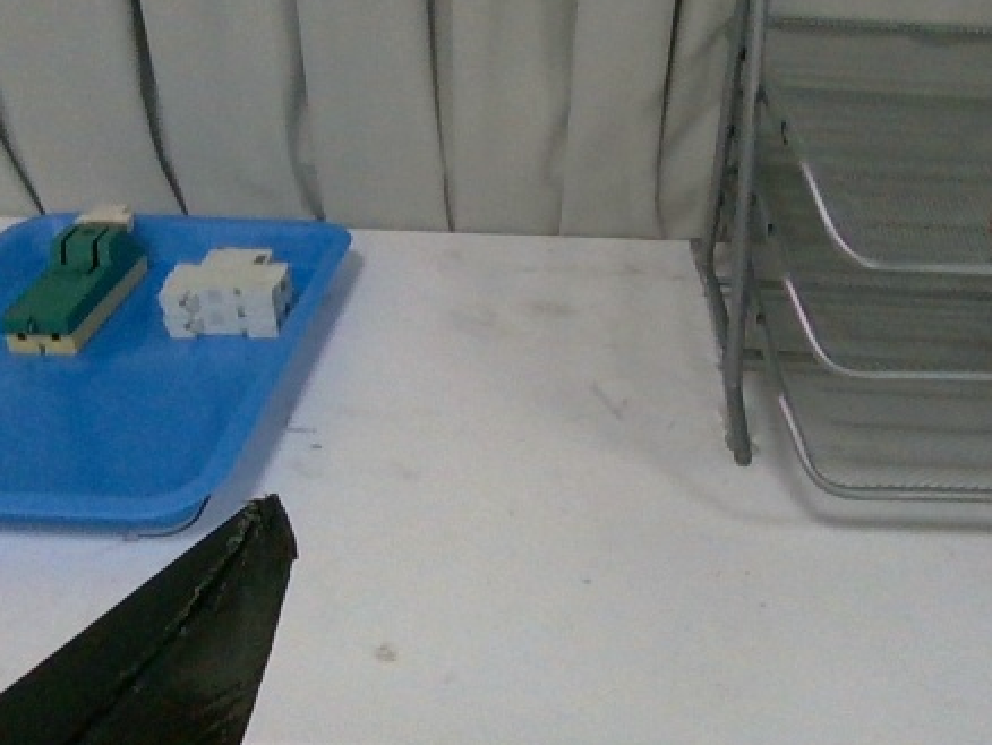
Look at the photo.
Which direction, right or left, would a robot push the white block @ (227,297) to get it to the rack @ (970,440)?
right
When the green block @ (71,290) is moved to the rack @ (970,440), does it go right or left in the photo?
right
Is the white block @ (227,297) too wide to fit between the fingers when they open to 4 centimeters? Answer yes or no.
yes
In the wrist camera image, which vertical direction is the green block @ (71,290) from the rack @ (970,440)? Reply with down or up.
up
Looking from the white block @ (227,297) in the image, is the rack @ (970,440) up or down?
down
